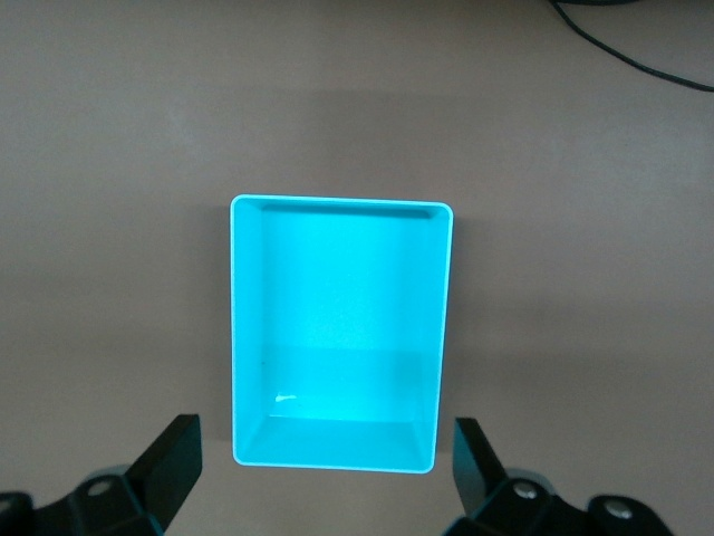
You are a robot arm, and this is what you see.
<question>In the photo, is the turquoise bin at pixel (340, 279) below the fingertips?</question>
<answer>no</answer>
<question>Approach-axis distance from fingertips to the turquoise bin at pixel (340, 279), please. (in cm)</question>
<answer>39.8 cm</answer>
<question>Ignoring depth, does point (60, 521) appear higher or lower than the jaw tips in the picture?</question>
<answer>lower</answer>
